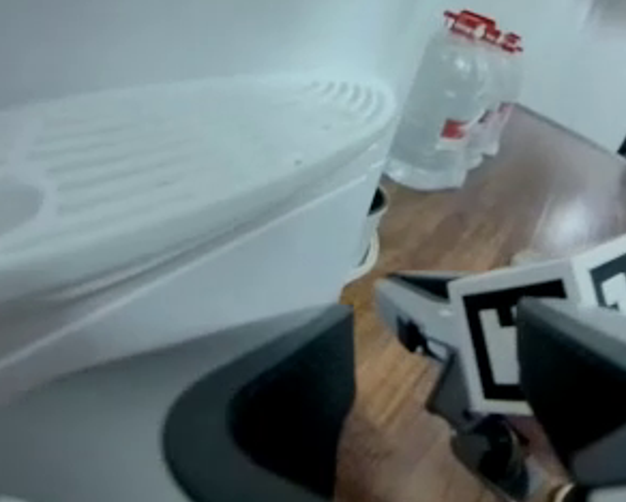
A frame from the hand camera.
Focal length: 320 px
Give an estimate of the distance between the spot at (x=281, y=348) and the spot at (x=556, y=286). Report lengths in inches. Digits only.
4.0
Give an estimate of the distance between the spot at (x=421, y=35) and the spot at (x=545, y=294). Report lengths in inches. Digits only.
6.3
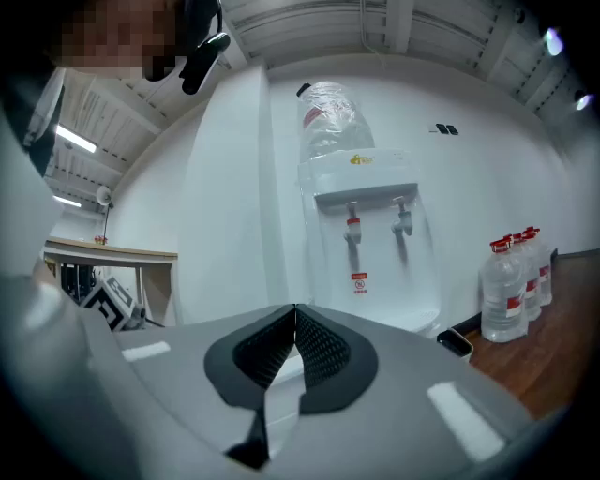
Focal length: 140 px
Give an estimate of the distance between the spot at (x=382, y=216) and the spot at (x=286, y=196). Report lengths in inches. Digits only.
21.1
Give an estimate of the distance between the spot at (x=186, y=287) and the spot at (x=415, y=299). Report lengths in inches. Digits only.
33.2
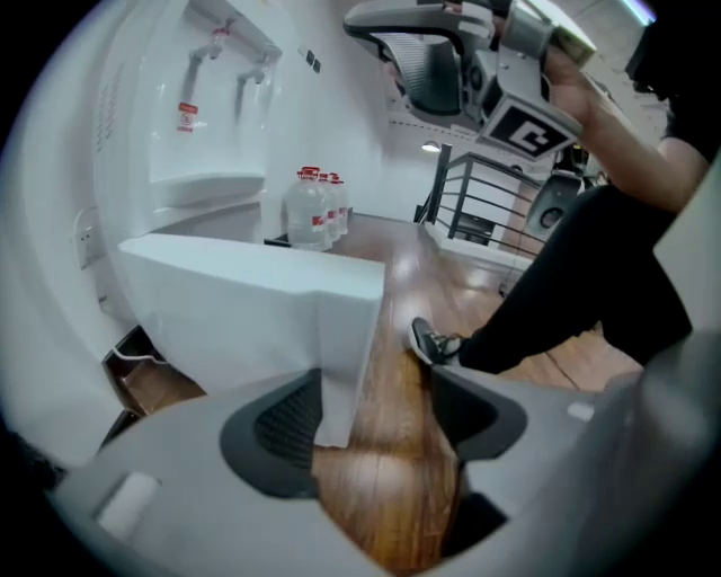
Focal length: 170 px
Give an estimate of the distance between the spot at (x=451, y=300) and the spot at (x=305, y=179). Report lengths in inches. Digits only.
41.2
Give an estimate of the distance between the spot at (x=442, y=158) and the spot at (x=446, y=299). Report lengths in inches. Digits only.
108.5
